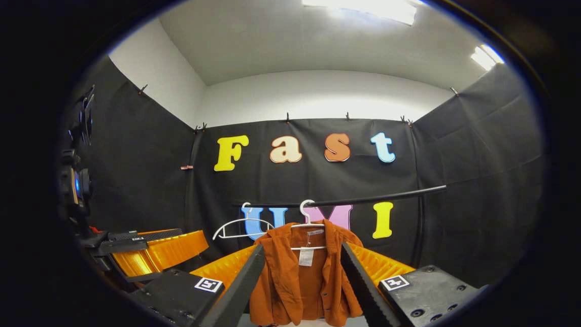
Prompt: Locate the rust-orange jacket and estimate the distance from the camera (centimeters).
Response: [305, 278], 45.1 centimetres

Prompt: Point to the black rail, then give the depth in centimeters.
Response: [350, 201], 42.4 centimetres

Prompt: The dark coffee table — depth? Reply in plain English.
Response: I can't tell, because I don't see any dark coffee table.

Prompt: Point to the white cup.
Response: I'd need a view that shows the white cup, and this one doesn't.

